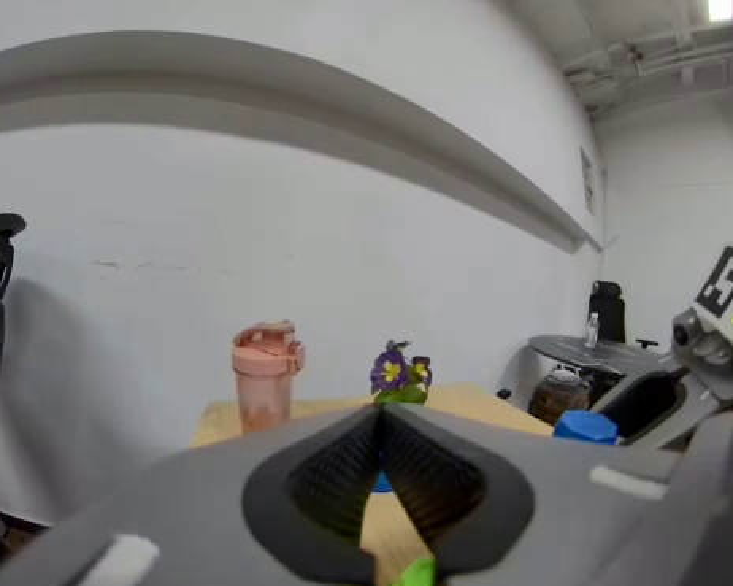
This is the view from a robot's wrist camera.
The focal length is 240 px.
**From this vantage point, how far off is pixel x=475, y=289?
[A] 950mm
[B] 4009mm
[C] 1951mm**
[A]

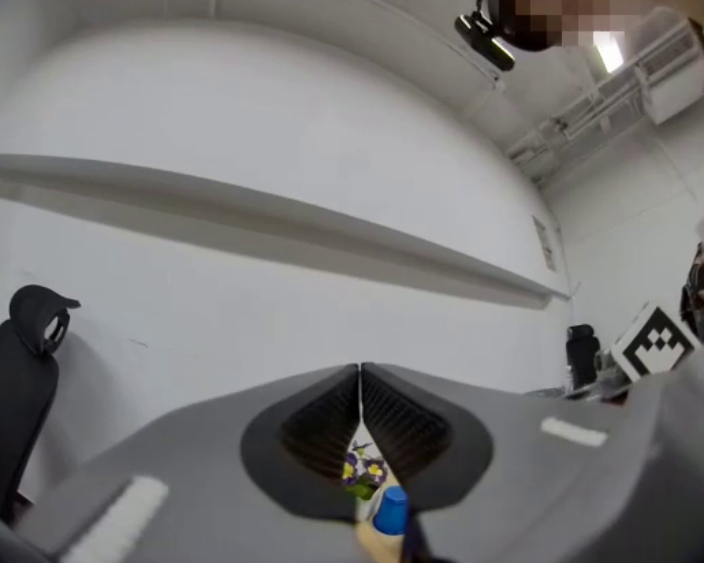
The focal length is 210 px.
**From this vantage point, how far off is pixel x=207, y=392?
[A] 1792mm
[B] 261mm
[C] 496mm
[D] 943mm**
[C]

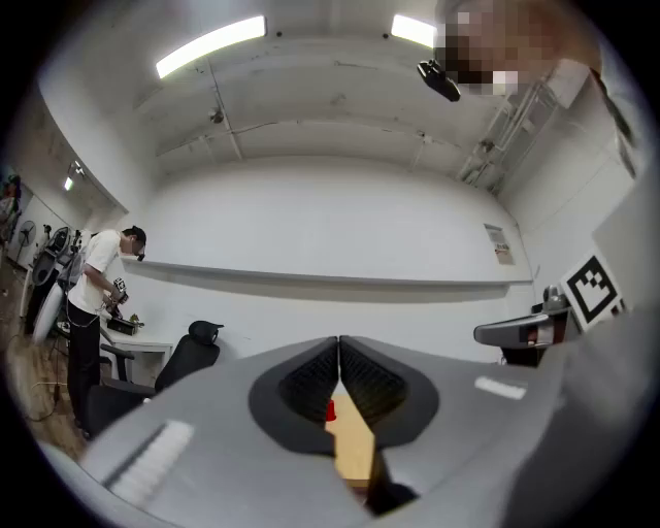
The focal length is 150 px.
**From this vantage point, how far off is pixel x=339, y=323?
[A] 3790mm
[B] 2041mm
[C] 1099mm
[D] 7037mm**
[C]

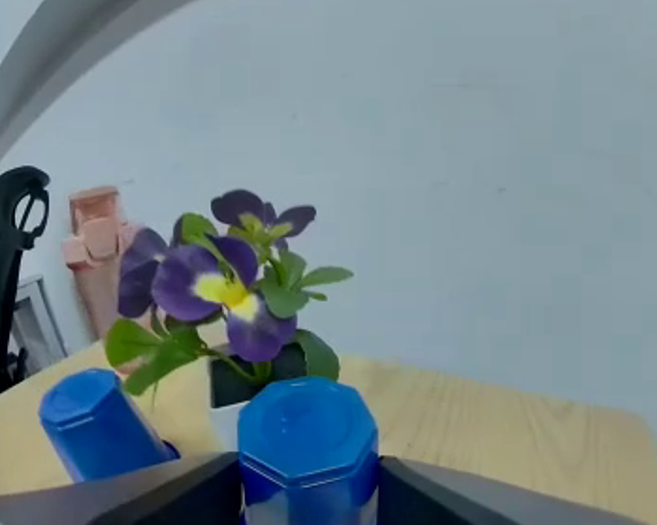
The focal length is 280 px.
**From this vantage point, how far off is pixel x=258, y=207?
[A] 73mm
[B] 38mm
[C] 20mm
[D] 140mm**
[D]

